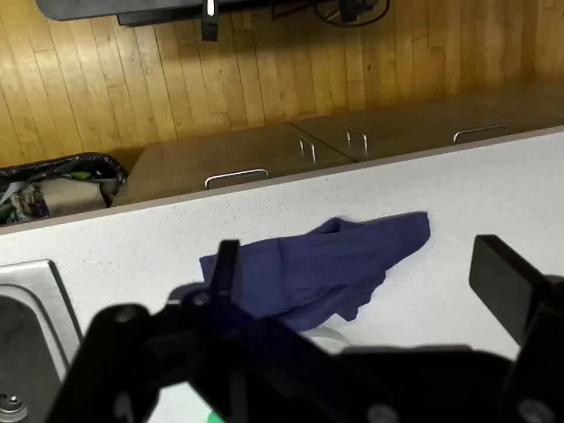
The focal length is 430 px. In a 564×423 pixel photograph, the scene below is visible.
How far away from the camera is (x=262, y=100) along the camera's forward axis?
1398mm

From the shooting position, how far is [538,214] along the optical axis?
68.3 cm

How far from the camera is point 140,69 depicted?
51.56 inches

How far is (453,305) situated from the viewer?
0.71 metres

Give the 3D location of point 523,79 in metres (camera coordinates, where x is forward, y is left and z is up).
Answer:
(1.529, -0.855, 0.470)

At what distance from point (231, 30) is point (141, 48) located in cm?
27.8

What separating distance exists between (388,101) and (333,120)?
1.066 ft

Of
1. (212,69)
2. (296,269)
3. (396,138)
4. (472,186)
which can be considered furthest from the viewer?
(212,69)

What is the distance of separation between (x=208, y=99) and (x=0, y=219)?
685 millimetres

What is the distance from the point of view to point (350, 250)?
59.0cm

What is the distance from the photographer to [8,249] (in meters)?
0.55

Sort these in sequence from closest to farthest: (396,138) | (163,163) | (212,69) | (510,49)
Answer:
(396,138) → (163,163) → (212,69) → (510,49)

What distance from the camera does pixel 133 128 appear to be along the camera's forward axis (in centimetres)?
136.9

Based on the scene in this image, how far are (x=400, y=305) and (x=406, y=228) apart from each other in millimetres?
147

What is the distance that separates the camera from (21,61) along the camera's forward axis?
1249mm

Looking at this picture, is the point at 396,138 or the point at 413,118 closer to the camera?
the point at 396,138

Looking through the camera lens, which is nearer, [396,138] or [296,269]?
[296,269]

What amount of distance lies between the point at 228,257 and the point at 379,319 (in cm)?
60.0

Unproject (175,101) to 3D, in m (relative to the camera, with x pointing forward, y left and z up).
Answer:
(1.359, 0.340, 0.351)

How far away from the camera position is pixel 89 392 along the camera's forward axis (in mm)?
81

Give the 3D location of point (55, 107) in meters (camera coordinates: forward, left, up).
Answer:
(1.308, 0.698, 0.321)

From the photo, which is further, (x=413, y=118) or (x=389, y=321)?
(x=413, y=118)
